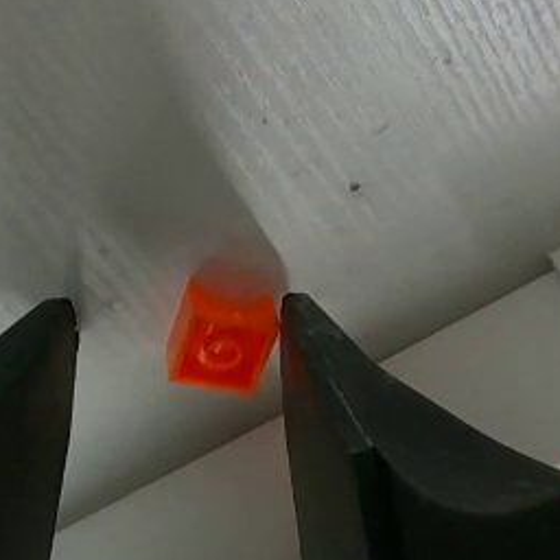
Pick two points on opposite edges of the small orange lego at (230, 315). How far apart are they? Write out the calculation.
True size ≈ 2.1 cm
Edges: (207, 385), (243, 277)
Size in pixels = √((243 - 207)² + (385 - 277)²) = 114 px
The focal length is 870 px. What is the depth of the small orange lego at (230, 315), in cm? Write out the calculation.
Depth = focal length · true size / size in pixels = 870 · 2.1 / 114 = 16.0 cm
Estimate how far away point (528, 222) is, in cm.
15.1
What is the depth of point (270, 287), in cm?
15.4
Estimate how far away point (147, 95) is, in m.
0.134
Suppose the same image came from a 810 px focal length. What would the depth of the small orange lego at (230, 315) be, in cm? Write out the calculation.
Depth = focal length · true size / size in pixels = 810 · 2.1 / 114 = 14.9 cm
